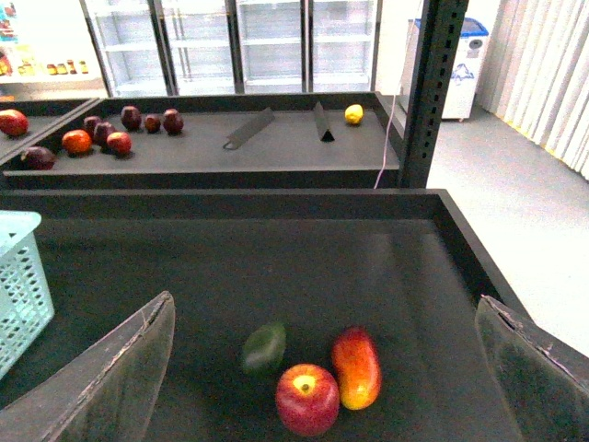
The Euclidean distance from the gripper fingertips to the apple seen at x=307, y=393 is 15.2 in.
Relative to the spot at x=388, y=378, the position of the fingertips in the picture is higher.
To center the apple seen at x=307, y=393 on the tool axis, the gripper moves 0.3 in right and 12.9 in down.
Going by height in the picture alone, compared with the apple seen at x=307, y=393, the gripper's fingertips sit higher.
